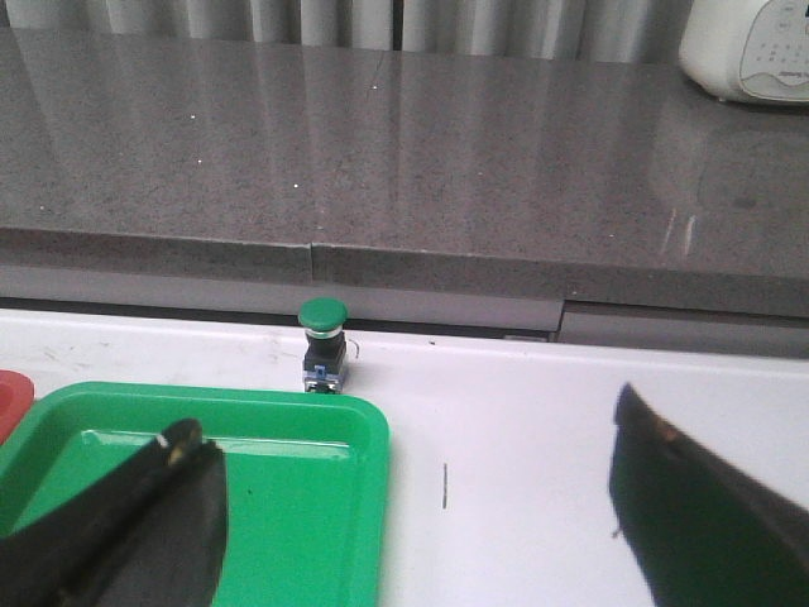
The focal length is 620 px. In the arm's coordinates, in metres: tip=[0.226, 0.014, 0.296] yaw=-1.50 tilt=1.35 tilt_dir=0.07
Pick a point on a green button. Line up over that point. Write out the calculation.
Green button: at (321, 315)
Spot straight below the gripper: below the image
Gap right in the image ≈ -0.068 m
Gap up in the image ≈ 0.314 m
Image right, in the arm's axes = (cos(yaw), sin(yaw)) = (cos(-1.50), sin(-1.50)) = (0.071, -0.997)
Image up, in the arm's axes = (-sin(yaw), cos(yaw)) = (0.997, 0.071)
Move = gap right * image right + gap up * image up = -0.068 * (0.071, -0.997) + 0.314 * (0.997, 0.071) = (0.308, 0.090) m
Target = tip + move = (0.226, 0.014) + (0.308, 0.090) = (0.534, 0.104) m
Length of the move = sqrt(0.308^2 + 0.090^2) = 0.321 m
Already lined up (within 0.02 m)? 0.321 >= 0.02, so no
